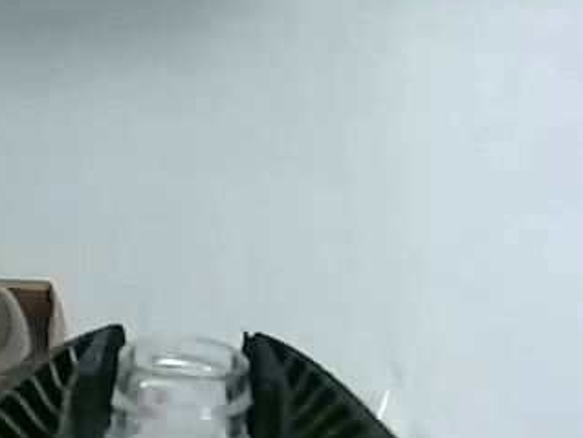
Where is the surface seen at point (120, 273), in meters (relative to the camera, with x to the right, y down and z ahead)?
(-0.080, 0.026, 0.381)

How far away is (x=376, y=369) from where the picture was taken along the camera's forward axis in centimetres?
37.6

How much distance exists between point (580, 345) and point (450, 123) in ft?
0.398

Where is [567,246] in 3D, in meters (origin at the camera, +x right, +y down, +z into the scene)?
(0.127, 0.013, 0.409)

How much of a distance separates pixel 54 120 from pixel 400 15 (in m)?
0.190

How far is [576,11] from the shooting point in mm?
465

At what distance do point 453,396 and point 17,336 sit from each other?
0.190m

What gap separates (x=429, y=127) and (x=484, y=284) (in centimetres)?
8.4

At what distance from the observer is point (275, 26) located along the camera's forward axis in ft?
1.453

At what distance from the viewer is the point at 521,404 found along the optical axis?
14.90 inches

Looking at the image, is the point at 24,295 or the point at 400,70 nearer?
the point at 24,295

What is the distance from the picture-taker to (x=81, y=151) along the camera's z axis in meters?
0.404

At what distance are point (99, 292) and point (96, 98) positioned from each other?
10.5cm

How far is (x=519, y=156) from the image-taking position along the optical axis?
42.5 cm

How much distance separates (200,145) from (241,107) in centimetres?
3.0

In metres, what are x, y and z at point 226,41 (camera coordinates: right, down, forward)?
(-0.034, -0.093, 0.437)

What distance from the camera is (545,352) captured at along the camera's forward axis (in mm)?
388

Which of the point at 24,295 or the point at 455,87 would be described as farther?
the point at 455,87

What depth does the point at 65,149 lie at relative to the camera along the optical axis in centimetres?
40.4

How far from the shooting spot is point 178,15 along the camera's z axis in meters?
0.441
